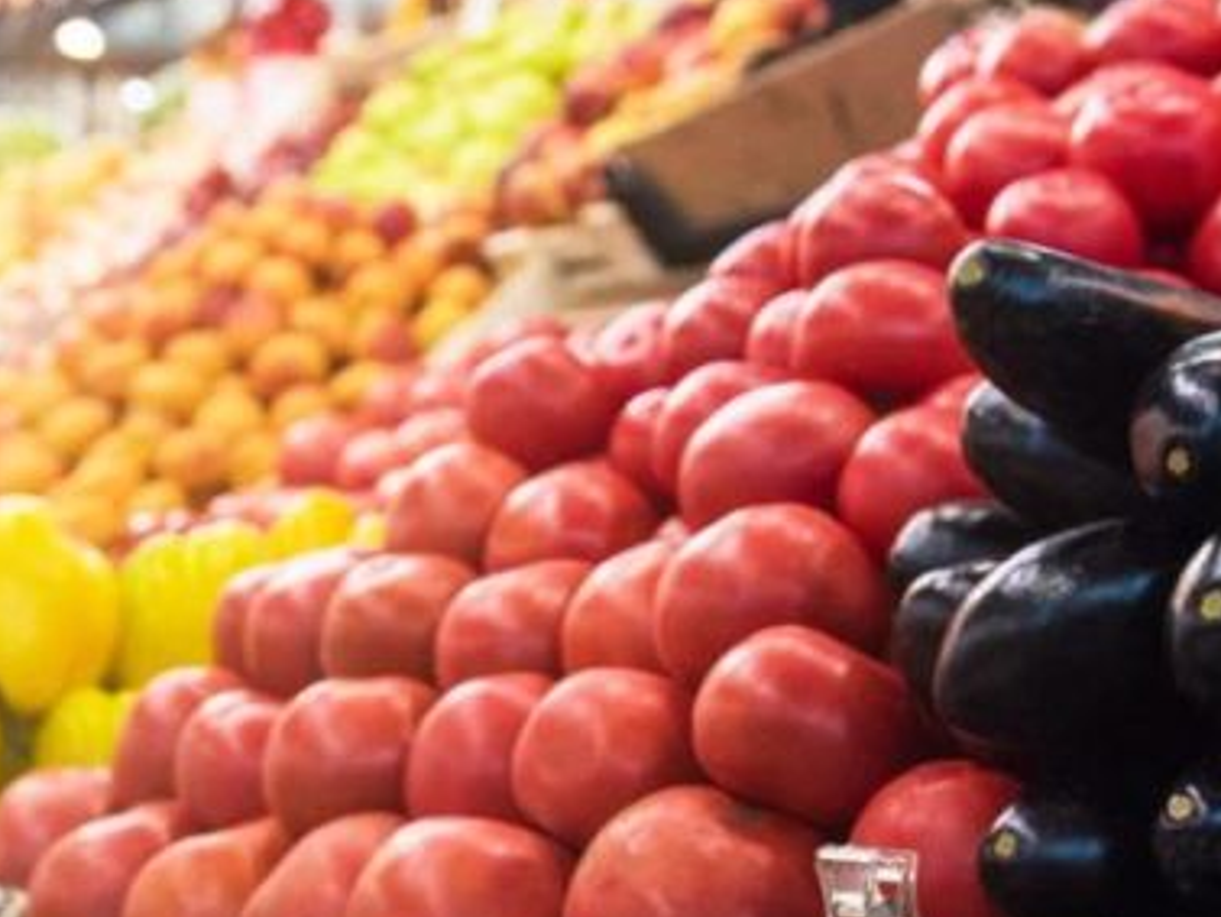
the camera and the point at column 299, row 772 less than 2 metres apart?
A: No B: Yes
B
How far from the camera would you say the point at column 730, row 461 is?
A: 2.7 metres B: 1.5 metres
B
whats closer to the camera the tomato seen at column 697, row 882 or the point at column 43, row 597
A: the point at column 43, row 597 B: the tomato seen at column 697, row 882
B
